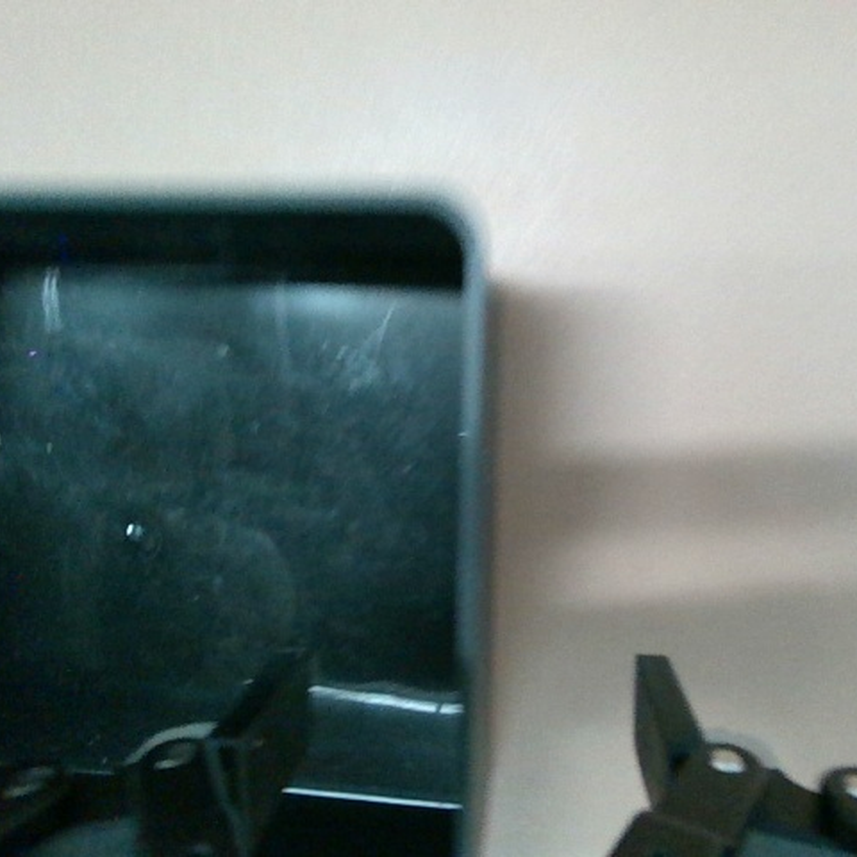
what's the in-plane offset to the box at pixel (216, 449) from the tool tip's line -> left by 11.3 centimetres, up by 3.9 centimetres
